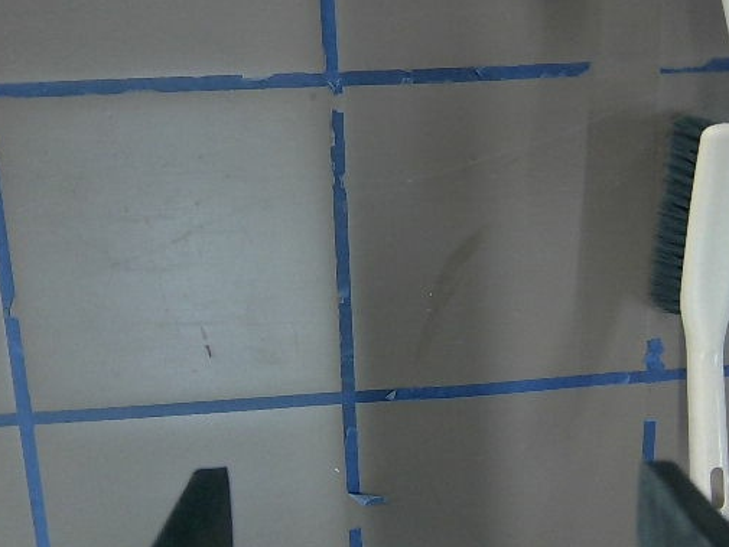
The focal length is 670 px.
Q1. Measure how far the brush handle at <728, 145> sits above or below the gripper's centerline in the wrist view. Use inches. Just the number. Positive means down.
A1. -3.5

Q2. In this wrist-cam shot, is the brush handle at <728, 145> right of the fingers?
A2. Yes.

Q3. What forward advance puts the fingertips level with the brush handle at <728, 145>? Use inches. Just the number.
A3. 11.7

